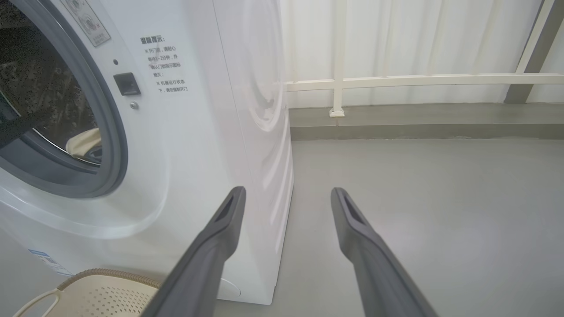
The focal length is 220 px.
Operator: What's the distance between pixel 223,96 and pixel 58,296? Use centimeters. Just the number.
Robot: 52.1
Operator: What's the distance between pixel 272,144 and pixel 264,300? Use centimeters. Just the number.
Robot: 32.2
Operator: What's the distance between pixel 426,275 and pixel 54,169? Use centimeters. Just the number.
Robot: 79.2
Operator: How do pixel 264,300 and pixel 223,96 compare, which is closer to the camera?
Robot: pixel 223,96
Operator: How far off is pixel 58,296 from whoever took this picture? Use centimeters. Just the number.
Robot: 39.5
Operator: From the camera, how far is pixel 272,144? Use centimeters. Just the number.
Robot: 45.1
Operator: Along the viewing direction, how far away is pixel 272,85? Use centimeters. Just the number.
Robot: 42.7
